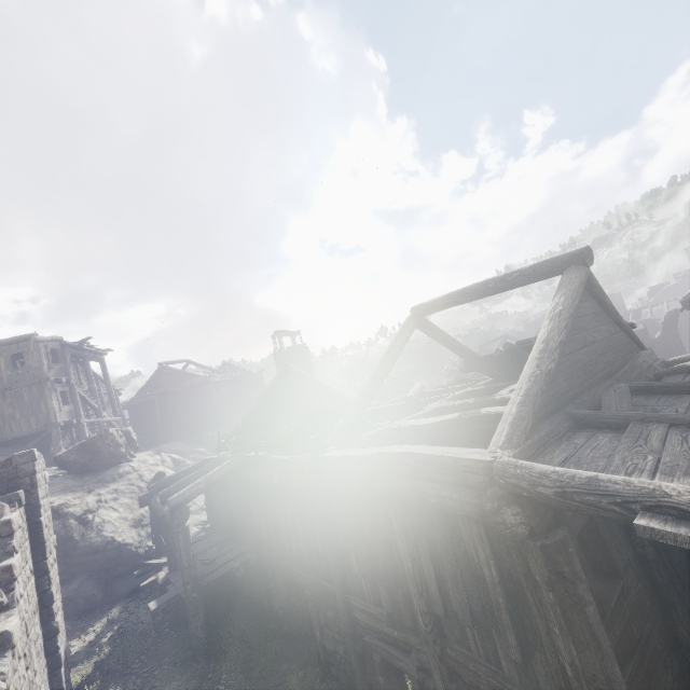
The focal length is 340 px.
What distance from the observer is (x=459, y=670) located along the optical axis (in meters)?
5.18

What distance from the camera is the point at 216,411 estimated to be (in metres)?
35.9

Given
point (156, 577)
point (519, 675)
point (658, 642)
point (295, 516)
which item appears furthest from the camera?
point (156, 577)

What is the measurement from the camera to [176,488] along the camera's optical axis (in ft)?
39.5

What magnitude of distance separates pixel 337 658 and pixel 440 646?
3.80 meters

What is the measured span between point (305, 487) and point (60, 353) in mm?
23733

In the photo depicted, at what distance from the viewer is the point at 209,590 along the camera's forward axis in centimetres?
1212

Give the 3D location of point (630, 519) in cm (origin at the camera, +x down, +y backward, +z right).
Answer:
(165, -327, 270)

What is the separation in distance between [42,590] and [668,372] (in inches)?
637

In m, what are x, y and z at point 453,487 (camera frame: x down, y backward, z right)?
(2.03, -4.90, 1.54)

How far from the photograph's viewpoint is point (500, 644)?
460 centimetres

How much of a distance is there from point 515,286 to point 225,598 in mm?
13287

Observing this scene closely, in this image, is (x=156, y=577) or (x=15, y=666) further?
(x=156, y=577)

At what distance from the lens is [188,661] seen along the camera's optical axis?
9.64 metres

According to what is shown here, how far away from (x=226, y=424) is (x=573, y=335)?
107 ft

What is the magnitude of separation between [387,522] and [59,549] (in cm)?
1494

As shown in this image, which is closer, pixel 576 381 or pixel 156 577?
pixel 576 381

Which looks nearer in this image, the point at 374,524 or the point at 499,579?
the point at 499,579

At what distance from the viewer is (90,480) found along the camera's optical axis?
1639 centimetres

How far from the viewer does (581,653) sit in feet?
12.2

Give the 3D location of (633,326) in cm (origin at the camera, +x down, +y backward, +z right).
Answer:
(-49, -895, 748)

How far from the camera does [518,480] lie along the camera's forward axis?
13.3ft

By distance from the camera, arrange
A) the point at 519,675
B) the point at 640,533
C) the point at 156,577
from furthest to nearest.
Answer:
the point at 156,577
the point at 519,675
the point at 640,533
